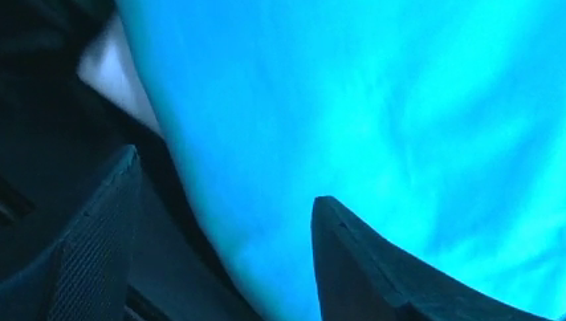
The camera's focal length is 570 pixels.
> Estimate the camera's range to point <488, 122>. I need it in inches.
8.3
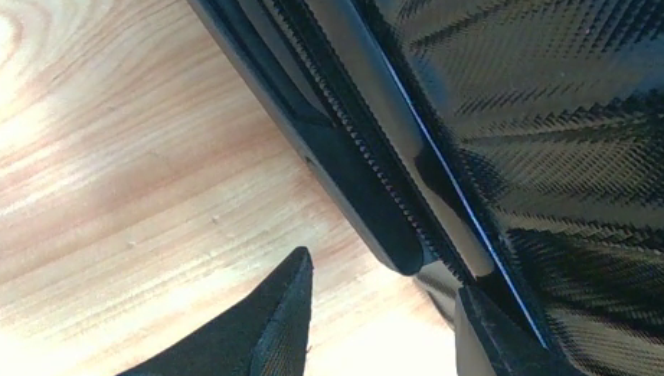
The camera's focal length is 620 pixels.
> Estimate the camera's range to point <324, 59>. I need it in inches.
5.9
